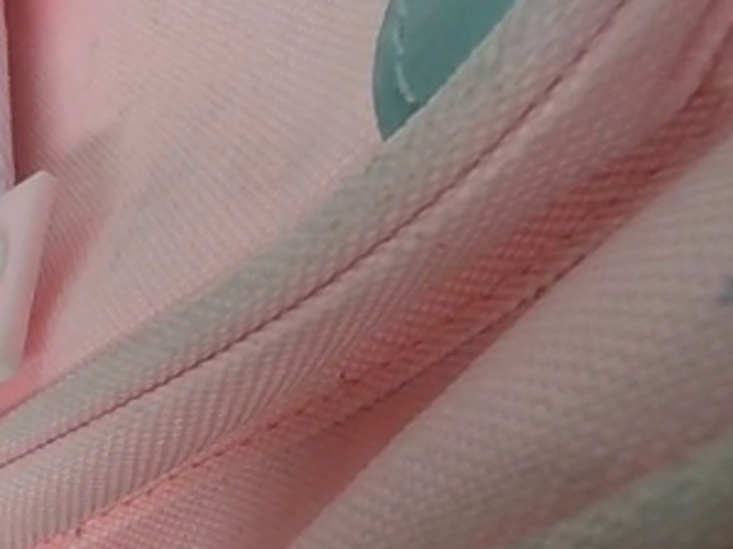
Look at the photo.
Input: What distance is there between pixel x=604, y=310 and pixel x=194, y=376? Use cm. Number only.
Output: 4.2
Input: how far away is pixel x=383, y=314 from the camera in this shot
Use cm. Number only.
Output: 8.5
Input: hey which is further back, pixel x=278, y=511 or pixel x=719, y=432
Output: pixel x=278, y=511
Input: Quick one: depth of pixel x=209, y=496? Use cm. Number only.
Output: 10.0
